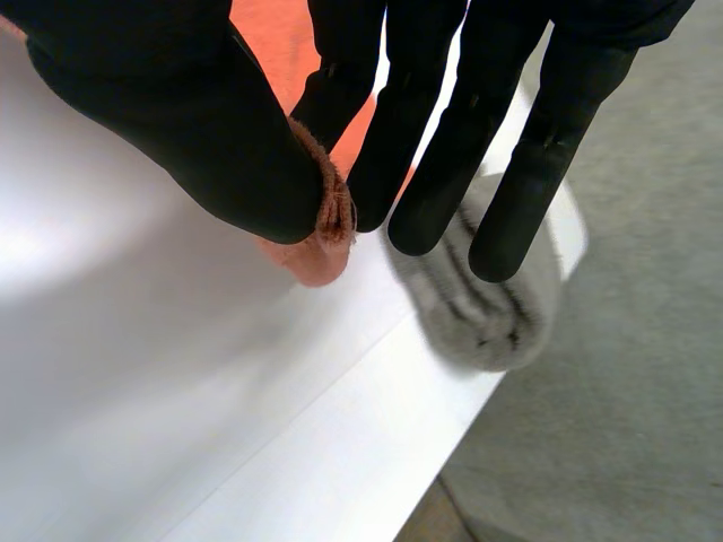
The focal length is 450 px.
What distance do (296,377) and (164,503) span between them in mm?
109

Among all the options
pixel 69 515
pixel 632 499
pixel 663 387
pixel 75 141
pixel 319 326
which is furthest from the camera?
pixel 632 499

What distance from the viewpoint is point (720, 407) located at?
731 mm

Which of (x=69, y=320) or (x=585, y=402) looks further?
(x=585, y=402)

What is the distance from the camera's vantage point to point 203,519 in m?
0.26

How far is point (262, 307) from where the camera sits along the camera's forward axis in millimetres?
313

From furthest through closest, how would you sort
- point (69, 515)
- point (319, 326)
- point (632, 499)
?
point (632, 499)
point (319, 326)
point (69, 515)

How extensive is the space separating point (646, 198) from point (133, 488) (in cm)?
73.6

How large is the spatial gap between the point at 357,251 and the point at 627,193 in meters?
0.52

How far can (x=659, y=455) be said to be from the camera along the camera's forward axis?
83.8 centimetres

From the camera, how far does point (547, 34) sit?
661 mm

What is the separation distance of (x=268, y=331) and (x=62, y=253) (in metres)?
0.13

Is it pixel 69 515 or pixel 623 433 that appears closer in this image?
pixel 69 515

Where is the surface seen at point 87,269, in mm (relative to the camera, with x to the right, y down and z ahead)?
(-152, 1, 249)

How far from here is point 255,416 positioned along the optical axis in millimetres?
290

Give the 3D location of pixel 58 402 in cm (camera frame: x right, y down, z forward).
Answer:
(-15.4, 6.9, 22.6)

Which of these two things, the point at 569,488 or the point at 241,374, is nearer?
the point at 241,374

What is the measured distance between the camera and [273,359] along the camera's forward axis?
30.8 cm

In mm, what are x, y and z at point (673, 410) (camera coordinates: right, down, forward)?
(561, 254, 782)

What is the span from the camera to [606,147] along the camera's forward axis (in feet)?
2.20

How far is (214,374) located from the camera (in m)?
0.28

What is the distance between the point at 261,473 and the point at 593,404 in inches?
31.97

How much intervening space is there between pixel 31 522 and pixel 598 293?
0.81m
